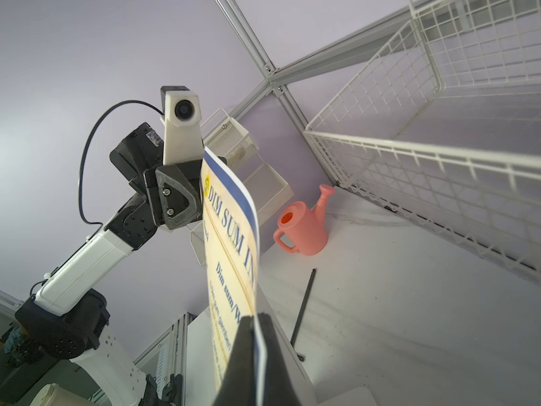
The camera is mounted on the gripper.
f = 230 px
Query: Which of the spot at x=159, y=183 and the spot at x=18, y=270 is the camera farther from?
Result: the spot at x=18, y=270
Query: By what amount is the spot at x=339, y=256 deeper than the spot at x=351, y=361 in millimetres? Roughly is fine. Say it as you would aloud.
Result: one hundred sixty-nine millimetres
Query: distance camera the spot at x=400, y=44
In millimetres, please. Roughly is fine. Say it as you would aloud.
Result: two hundred forty-eight millimetres
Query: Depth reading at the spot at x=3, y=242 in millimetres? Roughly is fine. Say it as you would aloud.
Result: five hundred eighty-eight millimetres
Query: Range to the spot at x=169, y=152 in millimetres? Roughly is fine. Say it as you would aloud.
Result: two hundred fifty-two millimetres
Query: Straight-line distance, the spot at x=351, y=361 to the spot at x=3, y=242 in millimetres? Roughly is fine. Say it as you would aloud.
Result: nine hundred twenty-eight millimetres
